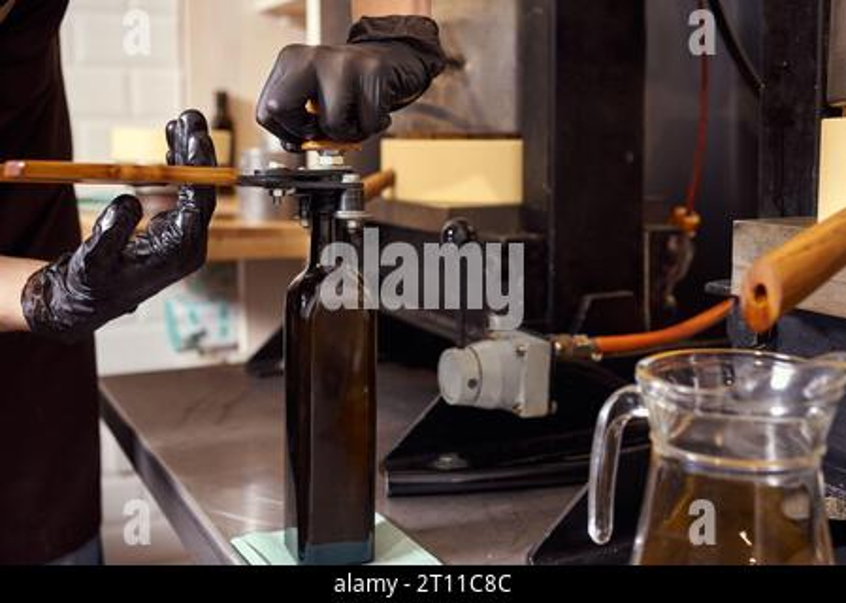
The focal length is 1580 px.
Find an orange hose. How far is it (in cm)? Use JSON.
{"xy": [666, 334], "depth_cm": 145.1}
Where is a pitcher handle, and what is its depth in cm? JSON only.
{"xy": [609, 458], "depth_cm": 96.1}
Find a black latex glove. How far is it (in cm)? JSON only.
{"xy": [127, 253], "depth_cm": 120.3}
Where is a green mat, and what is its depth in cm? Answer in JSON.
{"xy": [385, 549], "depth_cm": 125.9}
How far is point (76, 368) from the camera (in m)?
1.748
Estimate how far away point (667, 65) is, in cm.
174.5
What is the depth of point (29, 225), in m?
1.691
